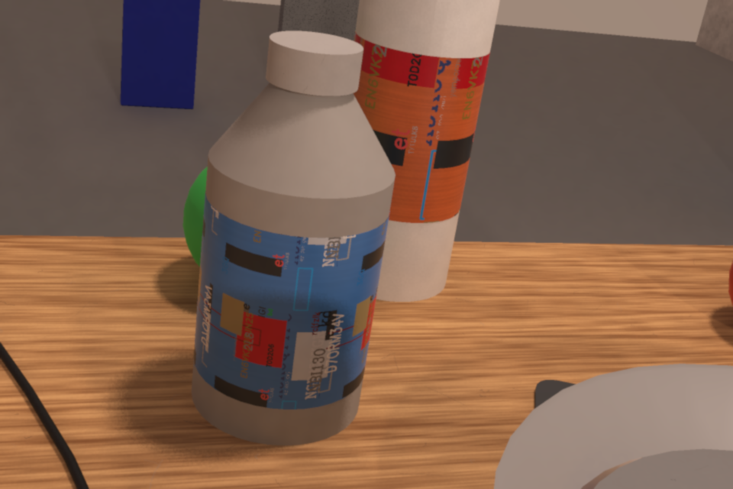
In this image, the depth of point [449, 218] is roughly 17 inches.
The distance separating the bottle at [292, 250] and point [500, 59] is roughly 155 inches.
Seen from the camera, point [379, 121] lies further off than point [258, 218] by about 4 inches.
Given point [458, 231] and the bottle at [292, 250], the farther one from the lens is point [458, 231].
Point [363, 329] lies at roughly 13 inches from the camera.
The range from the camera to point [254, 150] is 11 inches.
